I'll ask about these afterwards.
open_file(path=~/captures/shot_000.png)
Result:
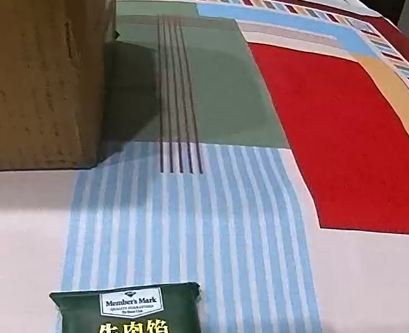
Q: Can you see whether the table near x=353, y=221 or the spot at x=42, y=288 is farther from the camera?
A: The table near x=353, y=221
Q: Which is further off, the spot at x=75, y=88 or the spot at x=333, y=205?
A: The spot at x=333, y=205
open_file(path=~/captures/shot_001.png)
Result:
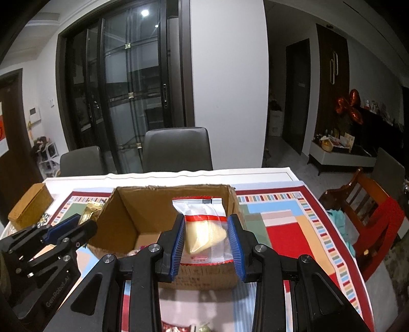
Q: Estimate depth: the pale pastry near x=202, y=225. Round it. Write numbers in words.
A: Eleven centimetres
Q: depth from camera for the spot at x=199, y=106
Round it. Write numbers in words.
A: One hundred fifteen centimetres
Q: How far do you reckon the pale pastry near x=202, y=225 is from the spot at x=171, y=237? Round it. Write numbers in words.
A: Three centimetres
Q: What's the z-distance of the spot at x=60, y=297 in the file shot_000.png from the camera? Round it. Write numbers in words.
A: Twelve centimetres
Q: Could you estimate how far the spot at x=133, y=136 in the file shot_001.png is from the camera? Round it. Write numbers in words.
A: One hundred forty-one centimetres
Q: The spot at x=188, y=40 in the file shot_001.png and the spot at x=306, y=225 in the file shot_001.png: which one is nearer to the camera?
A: The spot at x=306, y=225 in the file shot_001.png
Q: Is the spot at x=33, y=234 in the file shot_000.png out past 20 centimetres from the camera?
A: No
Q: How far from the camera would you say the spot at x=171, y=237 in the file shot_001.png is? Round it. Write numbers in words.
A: Eight centimetres
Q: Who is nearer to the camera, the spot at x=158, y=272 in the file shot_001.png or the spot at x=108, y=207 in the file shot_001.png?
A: The spot at x=158, y=272 in the file shot_001.png
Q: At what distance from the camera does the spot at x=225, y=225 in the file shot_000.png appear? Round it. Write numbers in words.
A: Sixteen centimetres
